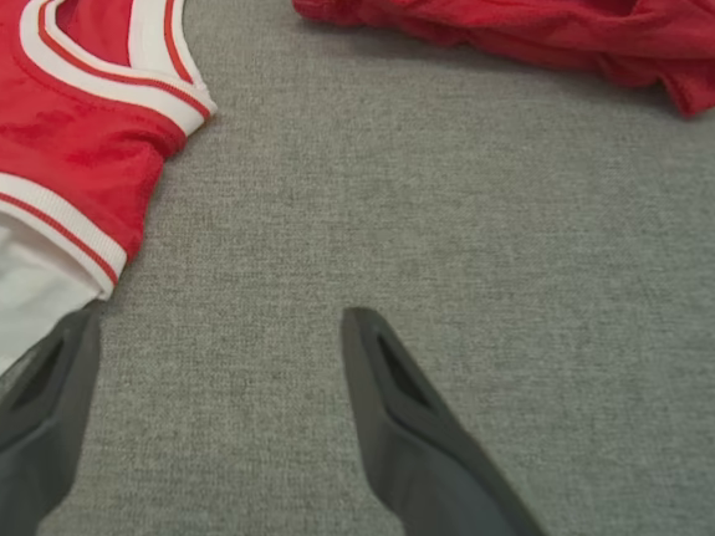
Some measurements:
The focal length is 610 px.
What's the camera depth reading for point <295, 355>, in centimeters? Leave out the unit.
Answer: 16.7
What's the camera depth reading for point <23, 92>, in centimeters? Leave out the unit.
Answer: 18.8
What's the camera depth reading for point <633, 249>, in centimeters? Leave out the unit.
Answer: 20.3
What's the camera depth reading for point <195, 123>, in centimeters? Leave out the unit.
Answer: 20.4
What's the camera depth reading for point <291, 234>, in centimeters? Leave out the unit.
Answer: 18.9
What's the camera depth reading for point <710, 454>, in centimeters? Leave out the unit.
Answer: 17.0
